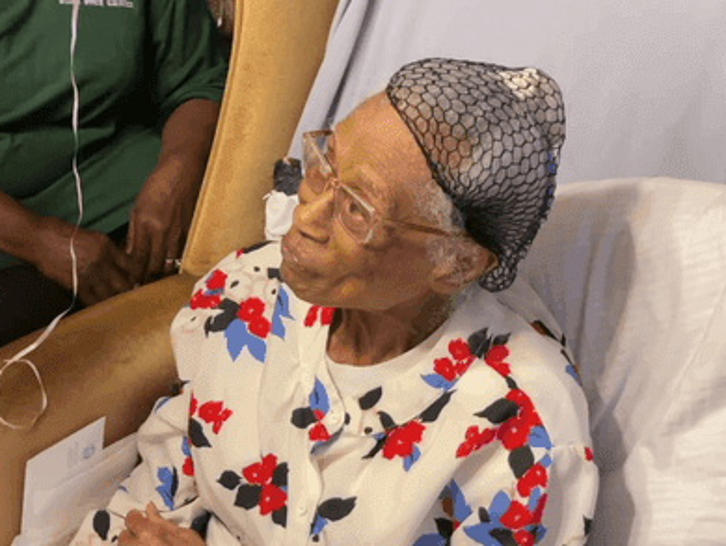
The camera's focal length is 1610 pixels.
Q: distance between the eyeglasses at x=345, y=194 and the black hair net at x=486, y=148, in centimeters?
15.0 cm

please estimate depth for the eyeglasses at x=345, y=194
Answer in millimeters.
1586 mm

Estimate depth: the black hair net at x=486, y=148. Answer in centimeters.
152.9 cm

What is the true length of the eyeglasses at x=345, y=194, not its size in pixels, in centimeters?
17.5 cm

